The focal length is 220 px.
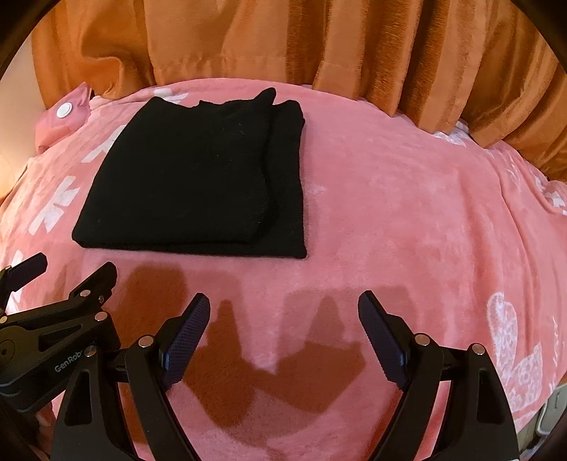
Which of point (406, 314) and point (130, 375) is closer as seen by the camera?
point (130, 375)

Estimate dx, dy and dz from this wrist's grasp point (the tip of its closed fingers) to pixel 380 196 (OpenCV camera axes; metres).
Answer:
(0.099, -0.080, 0.092)

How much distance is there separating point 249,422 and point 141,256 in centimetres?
16.0

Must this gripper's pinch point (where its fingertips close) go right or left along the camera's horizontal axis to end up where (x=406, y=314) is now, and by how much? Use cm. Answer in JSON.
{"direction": "right", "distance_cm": 9.9}

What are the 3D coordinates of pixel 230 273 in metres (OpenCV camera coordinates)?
(-0.045, 0.029, 0.163)

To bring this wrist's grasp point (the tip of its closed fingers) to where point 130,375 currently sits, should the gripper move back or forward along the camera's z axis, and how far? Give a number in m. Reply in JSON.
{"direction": "back", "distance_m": 0.082}

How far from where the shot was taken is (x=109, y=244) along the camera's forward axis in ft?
0.527

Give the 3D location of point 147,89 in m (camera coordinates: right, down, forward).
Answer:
(-0.361, -0.377, 0.374)

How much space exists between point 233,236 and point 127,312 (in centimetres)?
11.5

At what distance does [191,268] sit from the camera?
0.531 ft

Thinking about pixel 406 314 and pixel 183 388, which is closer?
pixel 183 388

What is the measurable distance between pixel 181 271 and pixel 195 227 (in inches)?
1.53

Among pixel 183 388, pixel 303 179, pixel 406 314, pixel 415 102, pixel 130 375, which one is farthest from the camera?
pixel 415 102

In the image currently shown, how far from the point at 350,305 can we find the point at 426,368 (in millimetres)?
105

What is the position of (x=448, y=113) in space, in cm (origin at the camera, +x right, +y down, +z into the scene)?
(31.7, -24.4, 29.3)

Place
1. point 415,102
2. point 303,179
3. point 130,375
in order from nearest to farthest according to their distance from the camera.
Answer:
point 130,375
point 303,179
point 415,102

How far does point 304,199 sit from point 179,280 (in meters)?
0.134

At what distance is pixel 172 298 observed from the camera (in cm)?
14.8

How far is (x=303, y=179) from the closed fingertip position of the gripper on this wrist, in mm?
133

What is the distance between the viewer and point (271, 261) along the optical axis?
171 millimetres

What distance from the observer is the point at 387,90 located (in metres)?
0.308

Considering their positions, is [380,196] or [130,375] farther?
[380,196]

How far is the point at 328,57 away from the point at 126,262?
41.9 cm

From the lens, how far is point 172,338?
7.1 cm

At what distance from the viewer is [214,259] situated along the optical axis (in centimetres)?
16.8

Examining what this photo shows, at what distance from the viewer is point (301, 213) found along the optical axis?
19.1 centimetres

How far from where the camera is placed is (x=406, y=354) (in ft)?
0.212
